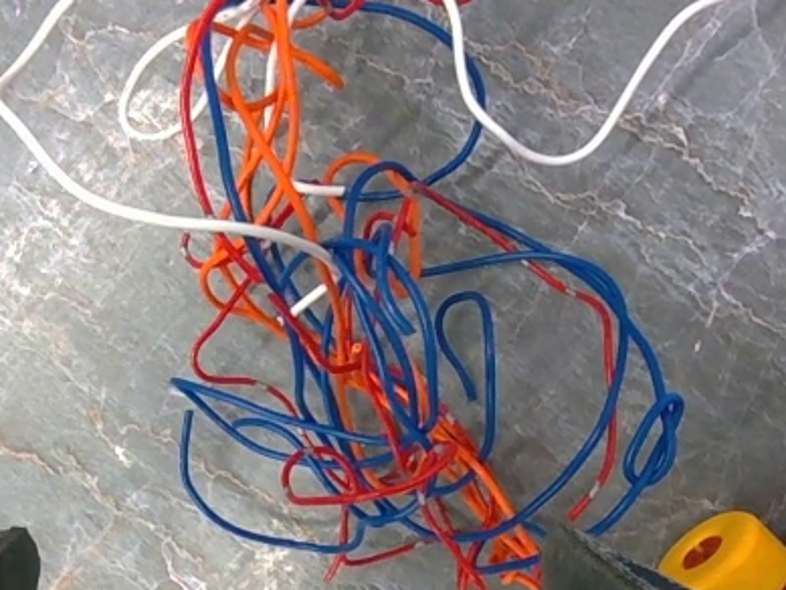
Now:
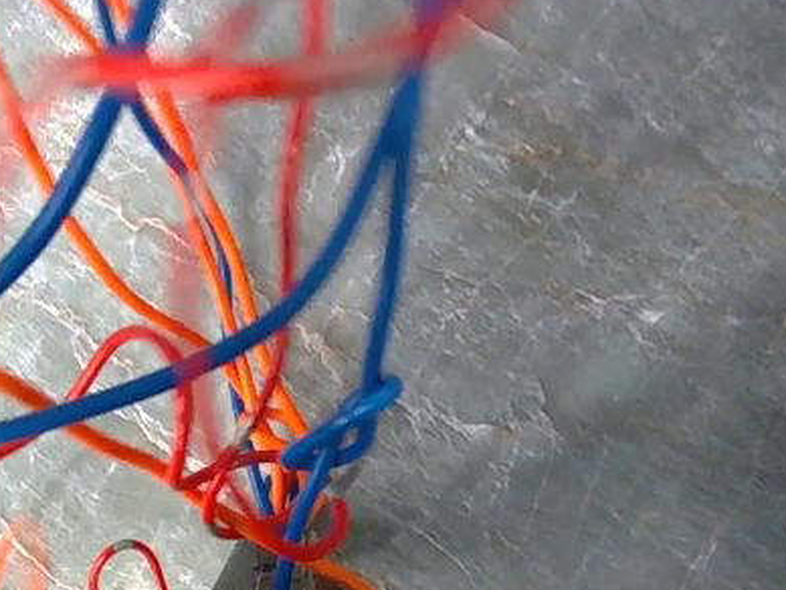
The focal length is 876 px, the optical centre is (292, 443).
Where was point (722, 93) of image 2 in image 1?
[554, 416]
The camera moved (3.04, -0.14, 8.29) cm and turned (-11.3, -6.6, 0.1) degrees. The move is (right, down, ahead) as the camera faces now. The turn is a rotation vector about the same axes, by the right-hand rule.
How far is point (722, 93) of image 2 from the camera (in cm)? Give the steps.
Match in image 1: (554, 416)
Lens distortion: small
Without the rotation = (554, 416) rotated by (11.3, 6.6, -0.1) degrees = (677, 234)
Shift in y = 234 - 93 = 141 px
Pixels from centre = 234 - 443 = -209 px
Depth = (focal length * move down - pixels from centre * move ahead) / shift = (876 * (-0.14) - (-209) * 8.29) / 141 = (-122.64 - (-1732.61)) / 141 = 1609.97 / 141 = 11.4 cm
